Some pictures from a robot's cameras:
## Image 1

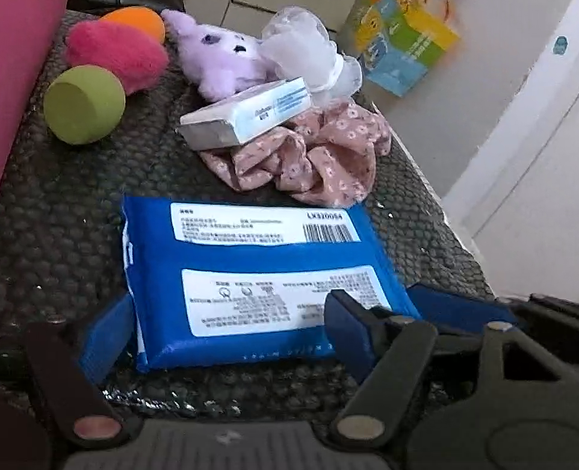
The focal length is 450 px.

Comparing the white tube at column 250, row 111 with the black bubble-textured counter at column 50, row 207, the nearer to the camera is the black bubble-textured counter.
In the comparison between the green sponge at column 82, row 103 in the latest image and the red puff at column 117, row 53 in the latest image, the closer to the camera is the green sponge.
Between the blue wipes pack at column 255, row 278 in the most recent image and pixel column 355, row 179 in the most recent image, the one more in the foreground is the blue wipes pack at column 255, row 278 in the most recent image.
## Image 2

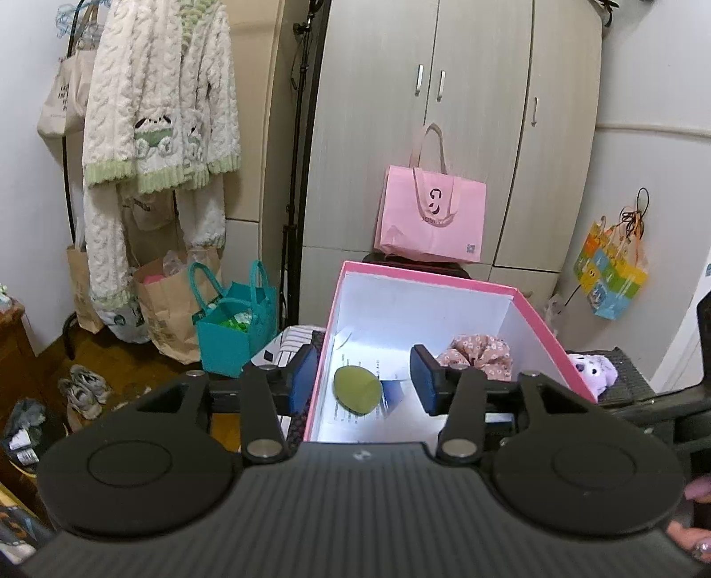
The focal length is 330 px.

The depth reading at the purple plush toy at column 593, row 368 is 0.337 m.
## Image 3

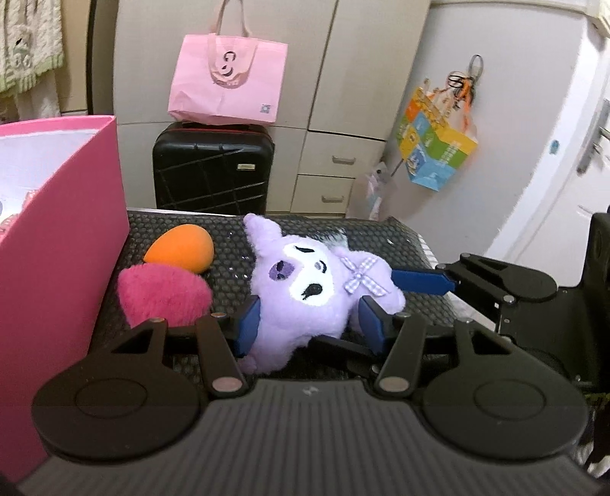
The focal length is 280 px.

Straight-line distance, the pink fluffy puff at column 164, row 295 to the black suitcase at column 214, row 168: 0.652 m.
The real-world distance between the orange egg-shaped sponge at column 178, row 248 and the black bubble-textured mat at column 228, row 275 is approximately 0.048 m.
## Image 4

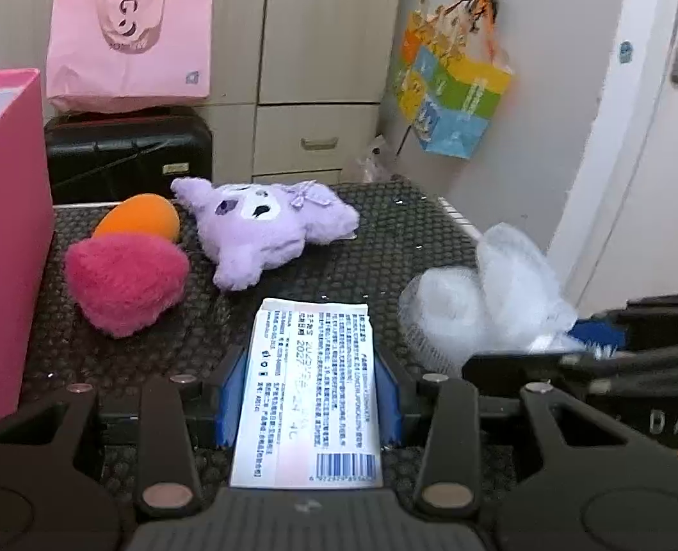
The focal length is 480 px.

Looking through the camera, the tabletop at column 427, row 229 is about 0.346 m away.
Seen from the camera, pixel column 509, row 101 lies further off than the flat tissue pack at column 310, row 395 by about 0.660 m.
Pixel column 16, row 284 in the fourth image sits 0.189 m from the camera.
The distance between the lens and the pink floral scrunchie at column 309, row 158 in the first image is 0.249 m.
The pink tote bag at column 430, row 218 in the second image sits 0.954 m from the camera.
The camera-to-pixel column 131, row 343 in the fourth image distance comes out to 0.219 m.
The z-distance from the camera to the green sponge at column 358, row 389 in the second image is 0.291 m.
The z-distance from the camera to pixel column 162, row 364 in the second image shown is 1.117 m.
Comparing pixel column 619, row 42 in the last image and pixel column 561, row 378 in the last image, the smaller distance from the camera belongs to pixel column 561, row 378 in the last image.
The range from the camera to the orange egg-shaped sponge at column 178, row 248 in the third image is 0.186 m.
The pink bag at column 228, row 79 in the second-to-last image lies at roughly 0.684 m from the camera.
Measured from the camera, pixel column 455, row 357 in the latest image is 0.181 m away.
